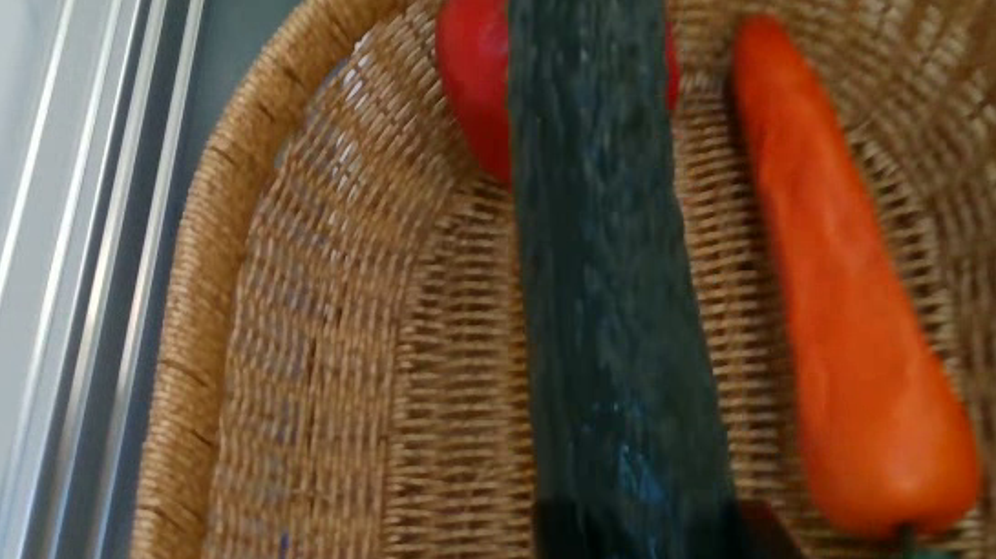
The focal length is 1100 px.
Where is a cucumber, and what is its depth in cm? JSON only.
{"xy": [635, 527], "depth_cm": 16.6}
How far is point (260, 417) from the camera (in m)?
0.340
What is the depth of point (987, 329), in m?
0.296
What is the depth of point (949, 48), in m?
0.306
